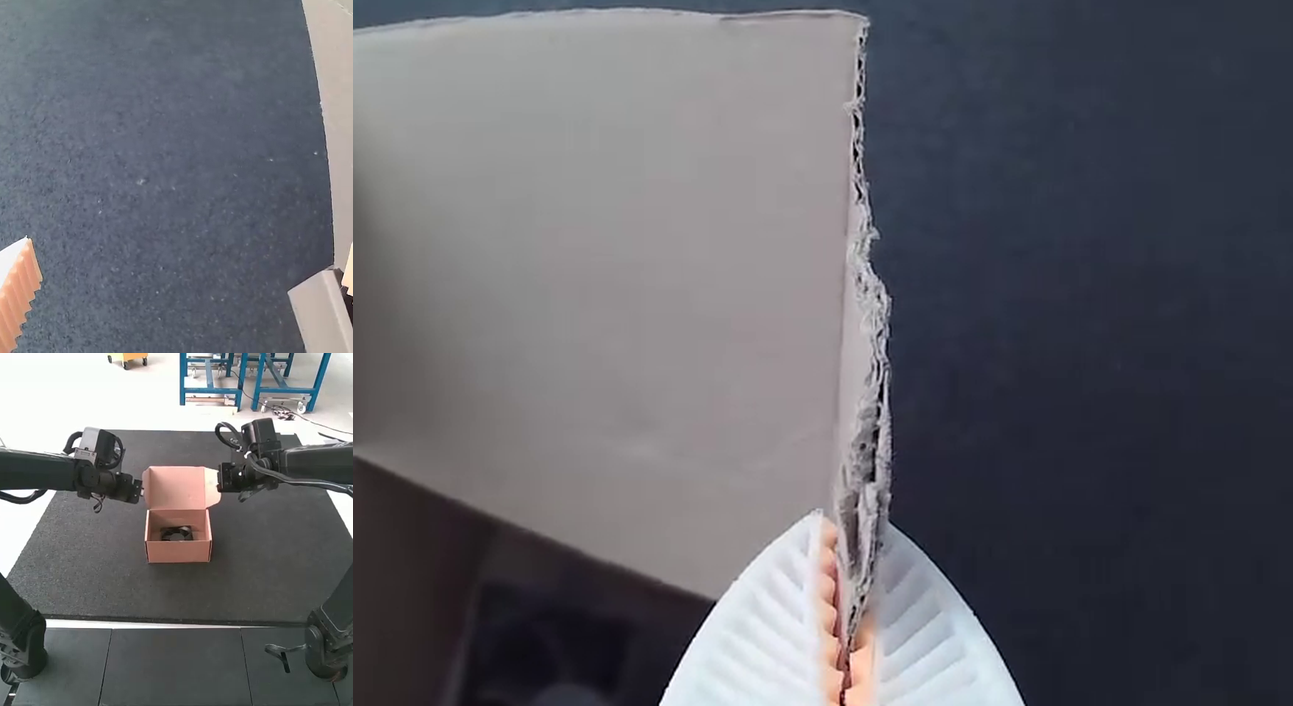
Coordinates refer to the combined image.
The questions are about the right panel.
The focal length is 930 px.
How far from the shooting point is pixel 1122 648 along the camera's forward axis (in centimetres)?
25.4

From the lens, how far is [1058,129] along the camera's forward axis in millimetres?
335

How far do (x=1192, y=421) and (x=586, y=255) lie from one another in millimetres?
197

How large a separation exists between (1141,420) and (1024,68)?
0.15m

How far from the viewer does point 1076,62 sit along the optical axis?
0.35 meters

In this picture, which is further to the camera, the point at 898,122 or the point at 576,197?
the point at 898,122

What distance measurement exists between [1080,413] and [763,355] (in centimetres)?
14.9

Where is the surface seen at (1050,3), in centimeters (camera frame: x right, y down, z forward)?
(9.8, -15.3, 36.3)

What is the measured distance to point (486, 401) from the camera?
0.21 metres

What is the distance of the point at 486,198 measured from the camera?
18.7 centimetres

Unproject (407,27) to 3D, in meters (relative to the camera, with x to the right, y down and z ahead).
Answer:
(-0.098, -0.078, 0.183)

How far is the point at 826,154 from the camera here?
0.15 meters

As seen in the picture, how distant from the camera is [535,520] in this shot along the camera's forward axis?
0.707 feet

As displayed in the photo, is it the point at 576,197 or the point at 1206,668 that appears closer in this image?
the point at 576,197

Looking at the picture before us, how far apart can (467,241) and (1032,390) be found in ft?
0.60

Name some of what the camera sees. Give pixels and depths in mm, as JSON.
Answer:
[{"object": "lid", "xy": [608, 254], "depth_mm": 180}]

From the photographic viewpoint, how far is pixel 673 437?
190 mm

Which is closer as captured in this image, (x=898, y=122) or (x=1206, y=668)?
(x=1206, y=668)
